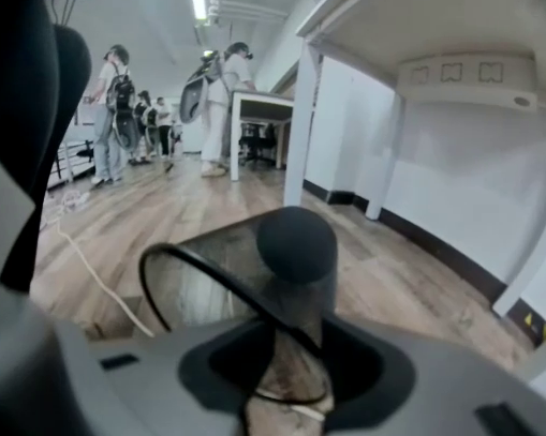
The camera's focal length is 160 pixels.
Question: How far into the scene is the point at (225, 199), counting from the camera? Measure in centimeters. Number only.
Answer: 93.6

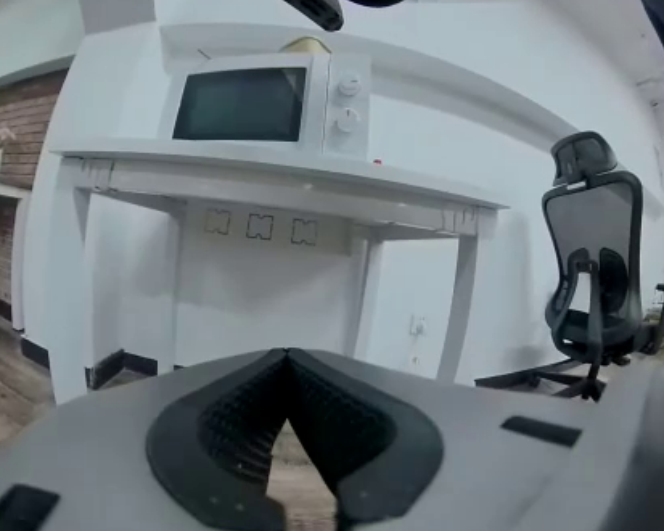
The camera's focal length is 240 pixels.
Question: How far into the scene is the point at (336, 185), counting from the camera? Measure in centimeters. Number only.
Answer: 32.8

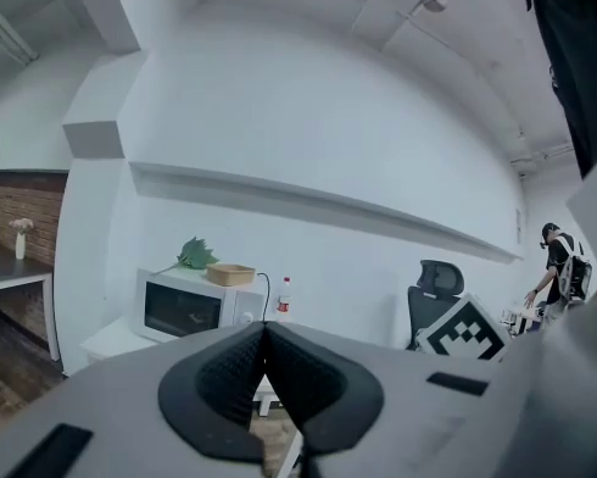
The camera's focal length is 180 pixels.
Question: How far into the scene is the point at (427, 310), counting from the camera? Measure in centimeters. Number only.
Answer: 103.2

